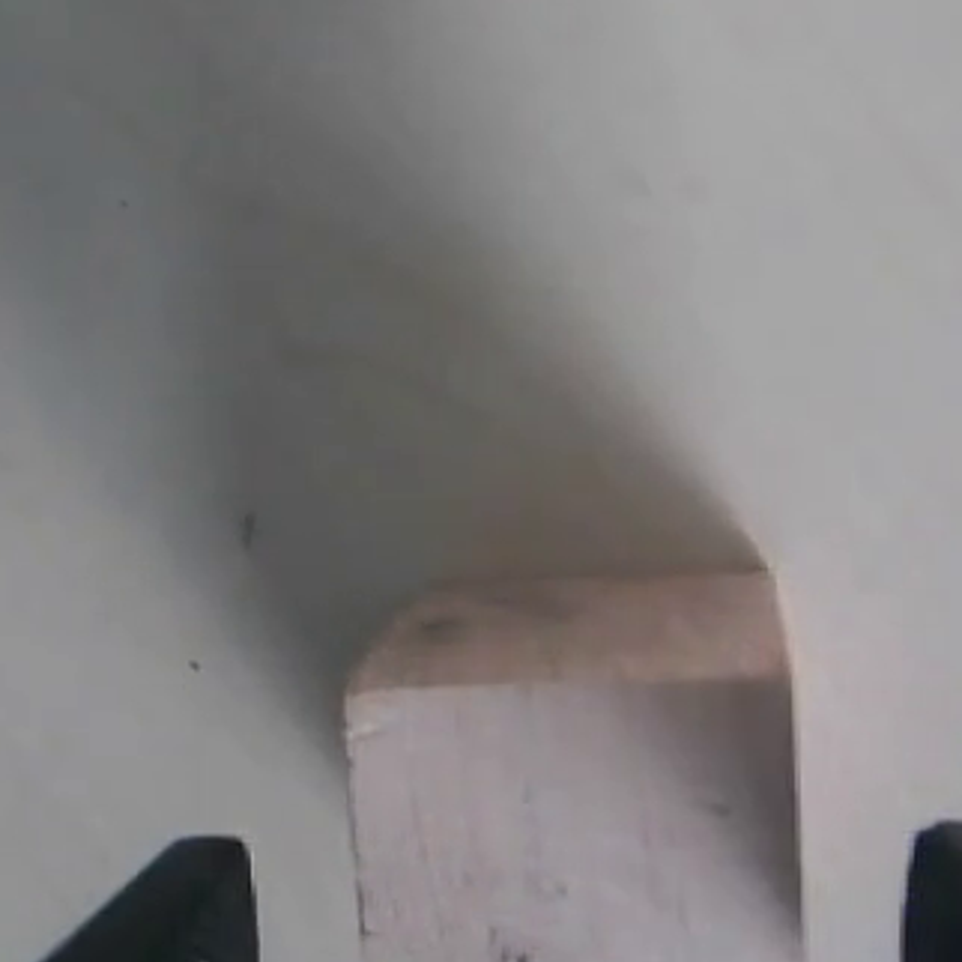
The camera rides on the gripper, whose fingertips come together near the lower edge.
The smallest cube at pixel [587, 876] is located 0.8 centimetres from the end effector's fingertips.
